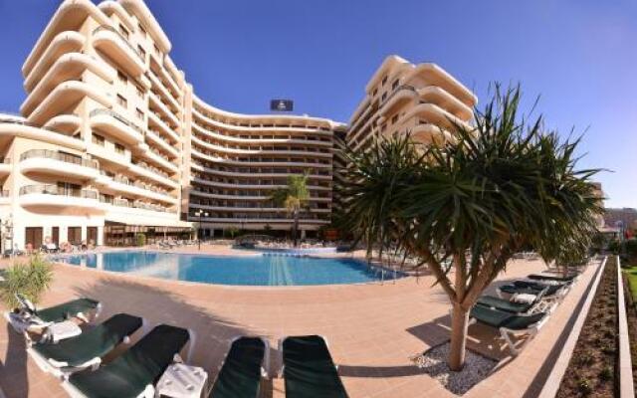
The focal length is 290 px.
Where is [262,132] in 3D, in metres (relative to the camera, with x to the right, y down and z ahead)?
(-12.30, -14.47, 63.47)

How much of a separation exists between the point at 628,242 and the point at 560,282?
1040 inches

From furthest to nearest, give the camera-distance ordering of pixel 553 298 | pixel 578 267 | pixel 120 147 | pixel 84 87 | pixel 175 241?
1. pixel 175 241
2. pixel 120 147
3. pixel 84 87
4. pixel 578 267
5. pixel 553 298

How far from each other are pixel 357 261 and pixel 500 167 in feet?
74.0

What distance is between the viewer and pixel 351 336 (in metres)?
7.52

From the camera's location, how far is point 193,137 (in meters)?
52.5

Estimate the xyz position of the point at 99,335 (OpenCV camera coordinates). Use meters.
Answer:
(-4.54, 2.83, 6.00)

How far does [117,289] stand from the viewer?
39.8ft

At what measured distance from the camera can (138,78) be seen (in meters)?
34.6

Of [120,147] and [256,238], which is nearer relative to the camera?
[120,147]

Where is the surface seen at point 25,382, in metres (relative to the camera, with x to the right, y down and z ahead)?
(-5.14, 3.22, 5.09)

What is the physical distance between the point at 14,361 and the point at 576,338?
12.1 m

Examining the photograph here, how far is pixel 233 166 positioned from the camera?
200ft

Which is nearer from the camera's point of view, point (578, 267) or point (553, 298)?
point (553, 298)

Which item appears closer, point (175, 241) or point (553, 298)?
point (553, 298)

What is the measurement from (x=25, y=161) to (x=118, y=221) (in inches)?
411

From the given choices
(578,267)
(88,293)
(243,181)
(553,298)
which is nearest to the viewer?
(553,298)

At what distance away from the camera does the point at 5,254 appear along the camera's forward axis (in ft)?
68.6

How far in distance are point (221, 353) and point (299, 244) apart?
112 ft

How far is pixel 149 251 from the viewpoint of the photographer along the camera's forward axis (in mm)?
29766

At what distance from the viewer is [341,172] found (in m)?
6.69

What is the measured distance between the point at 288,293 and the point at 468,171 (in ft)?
29.1

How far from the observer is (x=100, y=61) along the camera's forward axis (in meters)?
29.1
